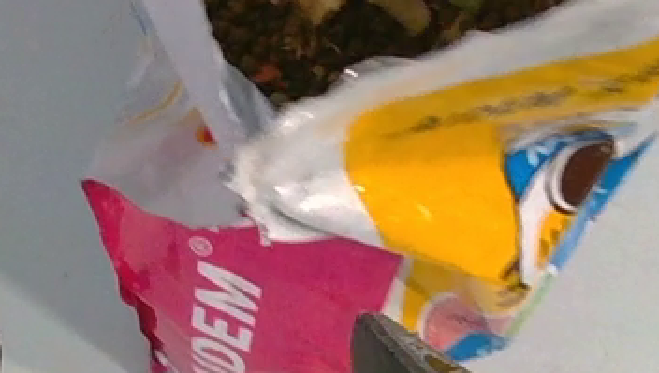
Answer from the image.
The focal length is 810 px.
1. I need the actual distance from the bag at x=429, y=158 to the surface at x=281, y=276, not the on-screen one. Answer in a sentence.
In the real scene, the bag at x=429, y=158 and the surface at x=281, y=276 are separated by 2.4 inches, point to point.
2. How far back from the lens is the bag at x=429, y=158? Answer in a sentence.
The bag at x=429, y=158 sits 8.0 inches from the camera.
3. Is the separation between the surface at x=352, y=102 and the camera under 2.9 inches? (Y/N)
N
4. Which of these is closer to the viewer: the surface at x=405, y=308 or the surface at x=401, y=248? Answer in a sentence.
In the comparison between the surface at x=405, y=308 and the surface at x=401, y=248, the closer to the camera is the surface at x=401, y=248.
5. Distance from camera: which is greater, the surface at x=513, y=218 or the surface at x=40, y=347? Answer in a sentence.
Of the pair the surface at x=513, y=218 and the surface at x=40, y=347, the one farther out is the surface at x=40, y=347.
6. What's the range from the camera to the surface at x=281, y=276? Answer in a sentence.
Relative to the camera, the surface at x=281, y=276 sits at a depth of 9.4 inches.
